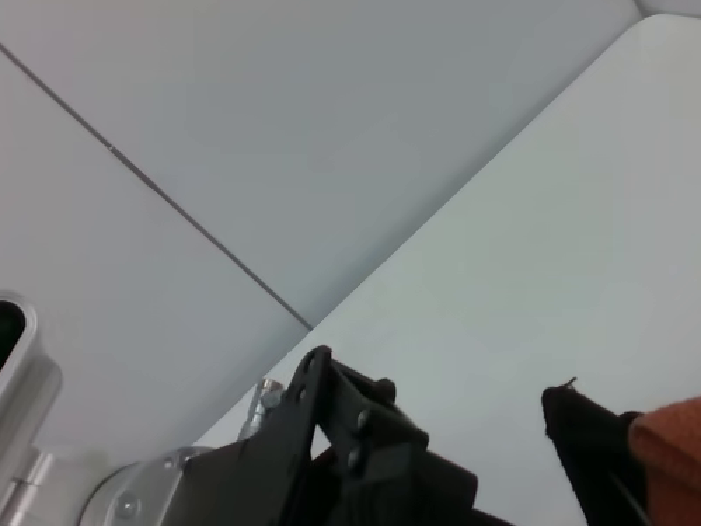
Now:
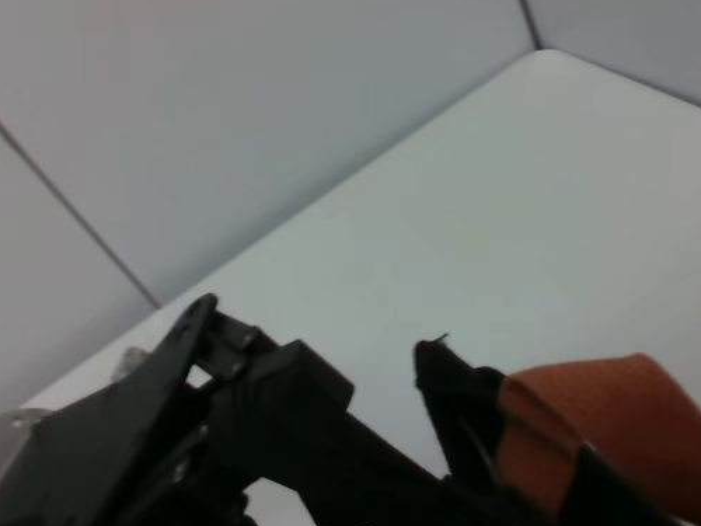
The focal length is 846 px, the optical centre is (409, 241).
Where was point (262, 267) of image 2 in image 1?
[400, 276]
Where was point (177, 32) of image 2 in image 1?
[288, 65]
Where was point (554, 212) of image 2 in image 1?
[682, 173]
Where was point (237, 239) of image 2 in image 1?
[373, 253]
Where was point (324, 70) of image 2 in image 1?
[431, 77]
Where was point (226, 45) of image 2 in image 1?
[335, 69]
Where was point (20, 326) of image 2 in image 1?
[189, 361]
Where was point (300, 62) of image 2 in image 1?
[407, 73]
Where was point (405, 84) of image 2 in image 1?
[513, 77]
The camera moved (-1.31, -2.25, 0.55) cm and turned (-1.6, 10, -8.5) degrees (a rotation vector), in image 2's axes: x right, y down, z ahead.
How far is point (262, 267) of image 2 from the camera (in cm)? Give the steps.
Same point in image 1: (400, 276)
Lens distortion: small
Without the rotation = (400, 276) rotated by (1.6, -10, 8.5) degrees = (248, 240)
Shift in y = 240 − 267 = -27 px
Pixels from centre = 240 − 241 = -1 px
Depth = (focal length × move down − pixels from centre × move ahead) / shift = (846 × (-2.25) − (-1) × 0.55) / (-27) = (-1903.5 − (-0.55)) / (-27) = -1902.95 / (-27) = 70.5 cm
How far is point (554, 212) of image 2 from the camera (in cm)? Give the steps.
Same point in image 1: (682, 173)
Lens distortion: small
Without the rotation = (682, 173) rotated by (1.6, -10, 8.5) degrees = (535, 181)
Shift in y = 181 − 212 = -31 px
Pixels from centre = 181 − 241 = -60 px
Depth = (focal length × move down − pixels from centre × move ahead) / shift = (846 × (-2.25) − (-60) × 0.55) / (-31) = (-1903.5 − (-33)) / (-31) = -1870.5 / (-31) = 60.3 cm
